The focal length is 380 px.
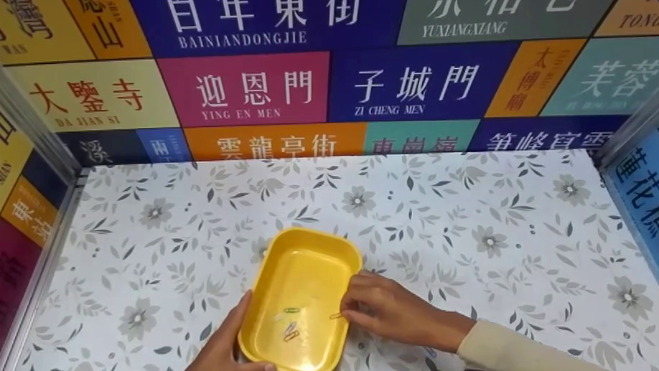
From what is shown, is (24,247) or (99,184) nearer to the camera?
(24,247)

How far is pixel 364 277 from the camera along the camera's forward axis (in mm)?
568

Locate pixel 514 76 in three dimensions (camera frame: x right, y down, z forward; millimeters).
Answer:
(326, -190, 749)

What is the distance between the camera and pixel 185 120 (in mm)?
774

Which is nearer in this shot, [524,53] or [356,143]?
[524,53]

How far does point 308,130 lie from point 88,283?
538mm

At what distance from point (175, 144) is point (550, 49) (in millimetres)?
730

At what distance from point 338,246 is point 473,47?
0.406 m

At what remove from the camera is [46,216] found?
769 mm

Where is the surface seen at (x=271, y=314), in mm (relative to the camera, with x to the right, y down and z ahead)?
(-101, 225, 637)

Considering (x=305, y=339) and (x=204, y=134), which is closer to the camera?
(x=305, y=339)

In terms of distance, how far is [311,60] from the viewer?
689 millimetres

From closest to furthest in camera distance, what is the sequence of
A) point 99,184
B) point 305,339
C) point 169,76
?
point 305,339 < point 169,76 < point 99,184

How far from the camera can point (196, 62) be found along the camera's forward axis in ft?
2.196

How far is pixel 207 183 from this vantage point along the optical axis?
0.808 m

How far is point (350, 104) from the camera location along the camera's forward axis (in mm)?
774

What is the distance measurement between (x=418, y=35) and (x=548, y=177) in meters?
0.431

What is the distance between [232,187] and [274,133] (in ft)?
0.487

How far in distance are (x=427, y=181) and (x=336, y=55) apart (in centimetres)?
33.1

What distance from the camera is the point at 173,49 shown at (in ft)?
2.114

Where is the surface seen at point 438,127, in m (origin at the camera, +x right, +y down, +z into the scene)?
(0.224, -0.119, 0.847)

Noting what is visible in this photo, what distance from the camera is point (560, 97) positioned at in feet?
2.614

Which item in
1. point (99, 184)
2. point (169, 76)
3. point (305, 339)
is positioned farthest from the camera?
point (99, 184)
